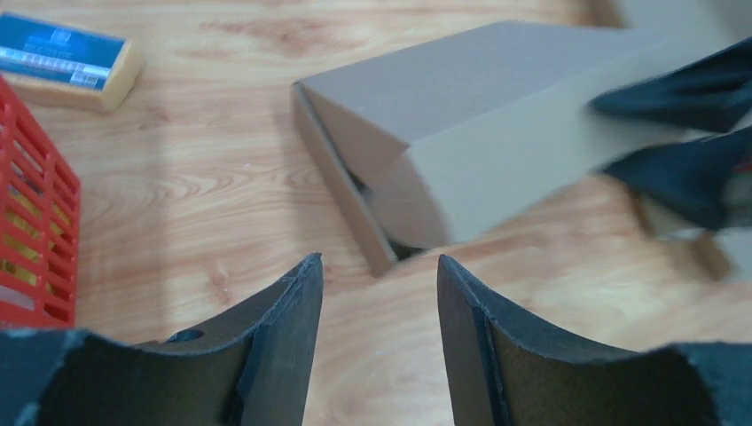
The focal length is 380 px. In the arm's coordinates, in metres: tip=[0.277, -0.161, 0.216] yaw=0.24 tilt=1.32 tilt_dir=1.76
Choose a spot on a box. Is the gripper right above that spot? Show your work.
Box: at (450, 128)
Spot straight below the gripper: (333, 330)
Gap right in the picture ≈ 0.044 m
Gap up in the picture ≈ 0.087 m
Picture right, in the arm's axes = (cos(yaw), sin(yaw)) = (cos(0.24), sin(0.24)) = (0.971, 0.238)
Picture up, in the arm's axes = (-sin(yaw), cos(yaw)) = (-0.238, 0.971)
Move = gap right × picture right + gap up × picture up = 0.044 × (0.971, 0.238) + 0.087 × (-0.238, 0.971) = (0.022, 0.095) m
Target = tip + move = (0.277, -0.161) + (0.022, 0.095) = (0.299, -0.066) m
Distance to move = √(0.022² + 0.095²) = 0.098 m
Lined up (within 0.02 m)? 0.098 ≥ 0.02, so no
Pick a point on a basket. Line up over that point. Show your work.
Basket: at (40, 184)
Spot straight below the gripper: (333, 330)
Gap right in the picture ≈ -0.206 m
Gap up in the picture ≈ 0.076 m
Picture right, in the arm's axes = (cos(yaw), sin(yaw)) = (cos(0.24), sin(0.24)) = (0.971, 0.238)
Picture up, in the arm's axes = (-sin(yaw), cos(yaw)) = (-0.238, 0.971)
Move = gap right × picture right + gap up × picture up = -0.206 × (0.971, 0.238) + 0.076 × (-0.238, 0.971) = (-0.218, 0.025) m
Target = tip + move = (0.277, -0.161) + (-0.218, 0.025) = (0.059, -0.136) m
Distance to move = √((-0.218)² + 0.025²) = 0.219 m
Lined up to begin with (within 0.02 m)? 0.219 ≥ 0.02, so no
